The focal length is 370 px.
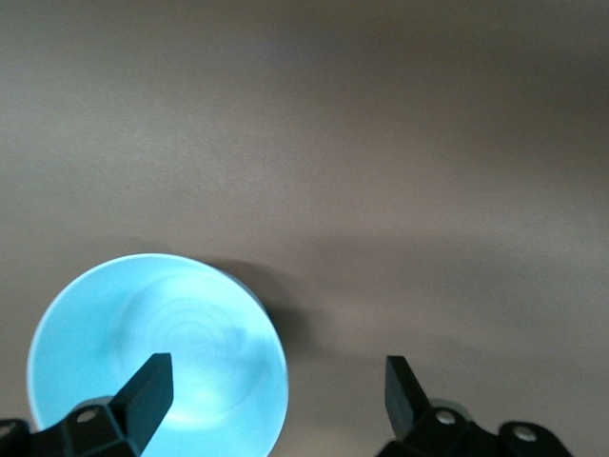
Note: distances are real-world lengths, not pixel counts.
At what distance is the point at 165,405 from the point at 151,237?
0.10 metres

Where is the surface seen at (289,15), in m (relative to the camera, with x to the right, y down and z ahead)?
(-0.009, -0.115, 0.197)

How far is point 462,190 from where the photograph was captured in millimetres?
199

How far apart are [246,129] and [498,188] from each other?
14.0 centimetres

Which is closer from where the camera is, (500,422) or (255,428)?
(255,428)

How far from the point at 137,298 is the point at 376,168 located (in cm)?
14.5

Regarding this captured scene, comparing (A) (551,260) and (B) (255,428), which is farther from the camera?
(A) (551,260)

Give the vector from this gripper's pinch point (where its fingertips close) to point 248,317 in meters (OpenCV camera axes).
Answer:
(-0.020, -0.014, 0.029)

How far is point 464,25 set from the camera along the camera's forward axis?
194 millimetres

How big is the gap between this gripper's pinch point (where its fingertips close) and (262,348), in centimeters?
3.3

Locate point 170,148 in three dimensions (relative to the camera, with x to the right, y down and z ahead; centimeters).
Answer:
(-7.5, -4.5, 20.2)

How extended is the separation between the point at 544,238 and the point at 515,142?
0.06m

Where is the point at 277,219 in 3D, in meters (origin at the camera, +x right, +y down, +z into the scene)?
(-0.016, -0.006, 0.202)

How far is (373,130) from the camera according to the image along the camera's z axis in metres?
0.20

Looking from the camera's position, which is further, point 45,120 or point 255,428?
point 45,120

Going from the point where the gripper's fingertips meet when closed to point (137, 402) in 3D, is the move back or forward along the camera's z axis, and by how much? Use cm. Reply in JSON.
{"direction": "back", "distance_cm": 4.5}

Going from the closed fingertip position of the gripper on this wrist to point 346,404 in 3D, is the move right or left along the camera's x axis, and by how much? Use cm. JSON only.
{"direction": "right", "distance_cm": 3.3}

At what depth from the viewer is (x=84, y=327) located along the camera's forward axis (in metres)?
0.18

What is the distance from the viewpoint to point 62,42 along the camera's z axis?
20.1 cm

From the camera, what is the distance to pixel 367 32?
19.6 centimetres

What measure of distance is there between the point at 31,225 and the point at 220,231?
0.357 feet

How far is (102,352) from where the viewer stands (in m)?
0.19

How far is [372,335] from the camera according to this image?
205 mm

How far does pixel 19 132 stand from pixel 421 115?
223 mm

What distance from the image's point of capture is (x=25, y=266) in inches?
8.23
